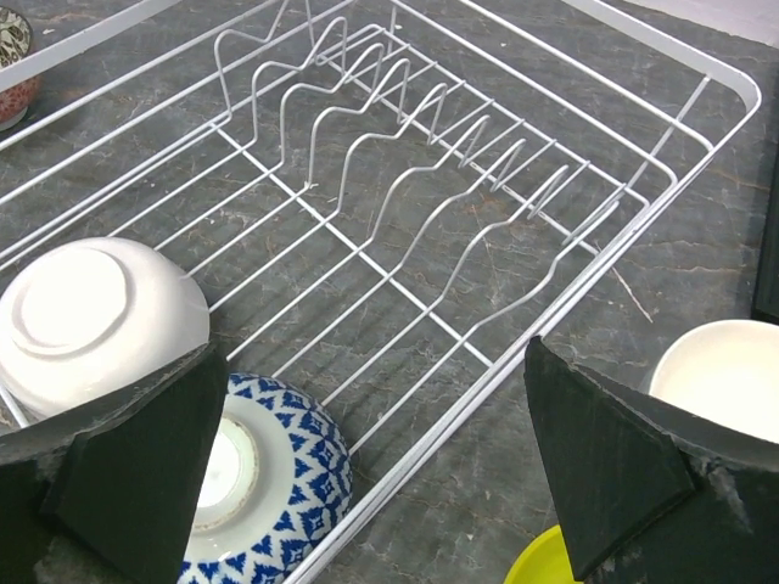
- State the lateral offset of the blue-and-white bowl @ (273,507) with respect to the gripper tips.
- Left by 4.3 centimetres.
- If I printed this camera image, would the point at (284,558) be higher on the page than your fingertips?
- No.
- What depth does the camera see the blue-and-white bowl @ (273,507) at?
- 21.9 centimetres.
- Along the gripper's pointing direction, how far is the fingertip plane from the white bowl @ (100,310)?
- 7.3 centimetres.
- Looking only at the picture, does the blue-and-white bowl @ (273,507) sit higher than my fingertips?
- No.
